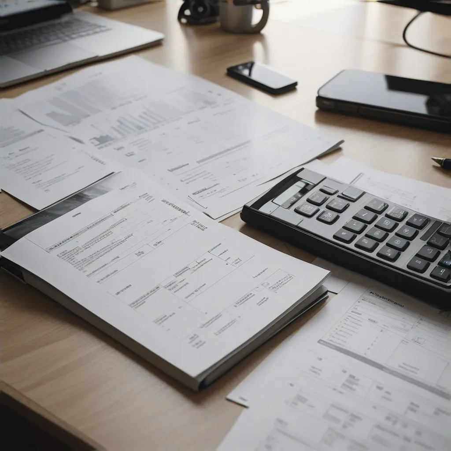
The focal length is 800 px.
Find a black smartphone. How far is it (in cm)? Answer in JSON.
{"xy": [262, 77], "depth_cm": 98.1}
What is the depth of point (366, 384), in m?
0.627
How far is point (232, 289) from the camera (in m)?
0.672
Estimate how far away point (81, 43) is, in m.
1.066
